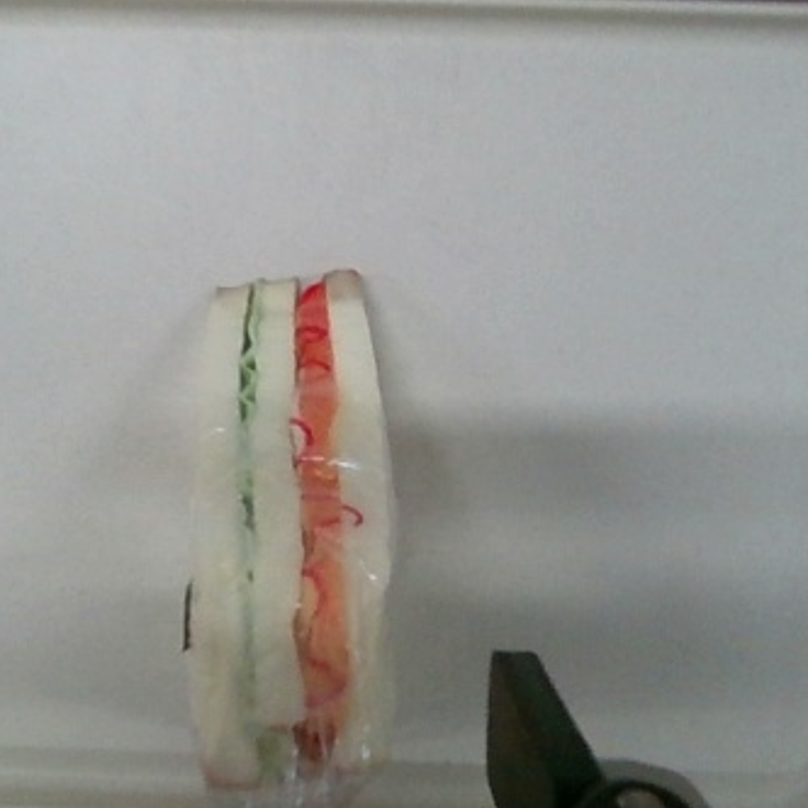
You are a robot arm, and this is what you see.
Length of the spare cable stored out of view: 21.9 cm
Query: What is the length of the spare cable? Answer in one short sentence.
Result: The spare cable is 21.9 cm long.
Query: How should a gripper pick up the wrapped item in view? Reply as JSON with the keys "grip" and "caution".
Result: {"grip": "close gently on its two outer sides", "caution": "it is soft, so avoid squeezing it hard"}
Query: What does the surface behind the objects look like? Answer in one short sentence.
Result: It is a plain, smooth, pale grey or white surface with a raised edge.
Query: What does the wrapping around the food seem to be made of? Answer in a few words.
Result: Clear plastic film
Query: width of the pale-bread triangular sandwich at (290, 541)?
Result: 51 mm.
